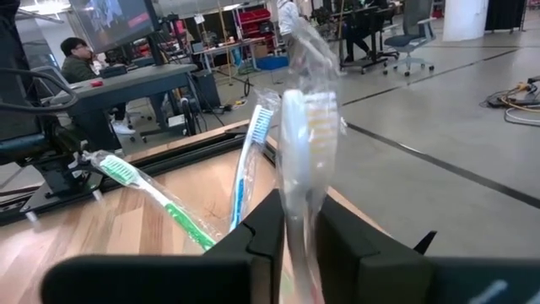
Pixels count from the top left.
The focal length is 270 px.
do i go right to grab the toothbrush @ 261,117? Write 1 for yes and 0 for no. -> 0
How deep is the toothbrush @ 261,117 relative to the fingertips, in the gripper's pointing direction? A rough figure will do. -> 0.14 m forward.
